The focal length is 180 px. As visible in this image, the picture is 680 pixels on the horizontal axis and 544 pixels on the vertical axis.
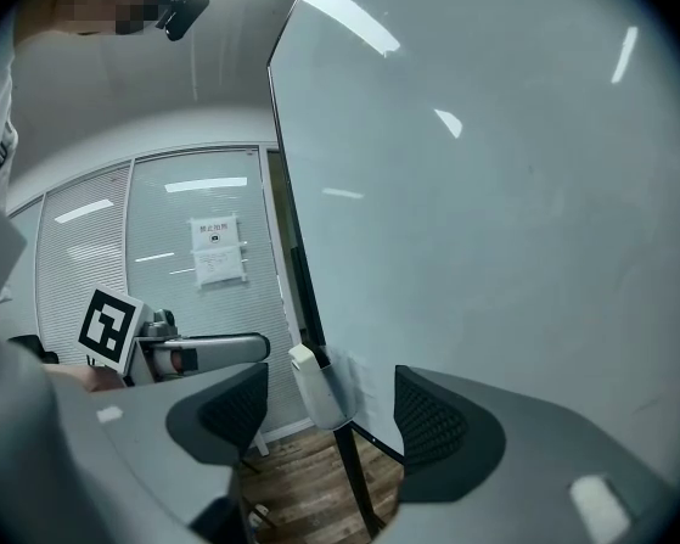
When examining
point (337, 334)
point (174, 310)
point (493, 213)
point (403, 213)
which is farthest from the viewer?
point (174, 310)

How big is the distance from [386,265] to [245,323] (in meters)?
1.214

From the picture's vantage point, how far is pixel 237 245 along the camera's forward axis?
1165 mm

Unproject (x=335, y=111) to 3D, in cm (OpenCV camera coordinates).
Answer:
(-0.3, -19.0, 18.0)

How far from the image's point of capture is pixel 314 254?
0.889 ft

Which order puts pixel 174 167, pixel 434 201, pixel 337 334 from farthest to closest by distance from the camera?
pixel 174 167
pixel 337 334
pixel 434 201

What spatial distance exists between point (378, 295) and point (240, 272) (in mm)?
1203

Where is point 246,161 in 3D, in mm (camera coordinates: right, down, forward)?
(-754, -920, 1286)

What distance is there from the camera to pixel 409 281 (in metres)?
0.147

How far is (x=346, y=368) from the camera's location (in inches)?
8.72

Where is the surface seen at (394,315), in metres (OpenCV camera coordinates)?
(0.051, 0.040, 0.164)

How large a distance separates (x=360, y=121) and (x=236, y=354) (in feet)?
0.813

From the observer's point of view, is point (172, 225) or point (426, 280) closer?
point (426, 280)

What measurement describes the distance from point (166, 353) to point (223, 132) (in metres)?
1.912

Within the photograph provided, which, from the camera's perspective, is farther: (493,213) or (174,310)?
(174,310)

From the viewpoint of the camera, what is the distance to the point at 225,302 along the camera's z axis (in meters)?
1.077

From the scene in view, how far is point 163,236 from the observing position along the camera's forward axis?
0.938 metres

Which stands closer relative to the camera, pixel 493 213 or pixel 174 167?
pixel 493 213

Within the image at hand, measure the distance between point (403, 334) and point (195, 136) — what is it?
1.991 m

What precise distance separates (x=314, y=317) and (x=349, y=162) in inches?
8.99

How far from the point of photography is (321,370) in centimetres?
20.1

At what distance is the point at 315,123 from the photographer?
8.43 inches

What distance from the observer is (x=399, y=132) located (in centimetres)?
12.6
